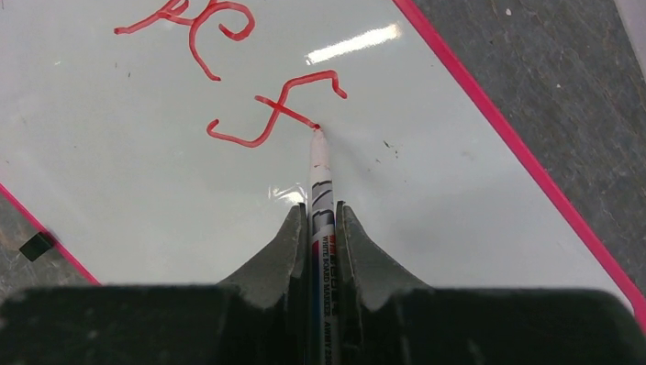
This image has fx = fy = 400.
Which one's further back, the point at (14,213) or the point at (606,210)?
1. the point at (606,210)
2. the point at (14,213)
1
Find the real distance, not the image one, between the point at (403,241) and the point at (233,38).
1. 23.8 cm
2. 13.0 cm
2
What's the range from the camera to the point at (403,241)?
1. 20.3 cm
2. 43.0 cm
1
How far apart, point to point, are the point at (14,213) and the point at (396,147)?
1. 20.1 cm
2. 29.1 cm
2
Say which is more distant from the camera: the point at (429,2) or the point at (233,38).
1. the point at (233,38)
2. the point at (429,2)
2
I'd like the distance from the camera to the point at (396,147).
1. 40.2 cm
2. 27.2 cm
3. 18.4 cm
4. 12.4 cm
3
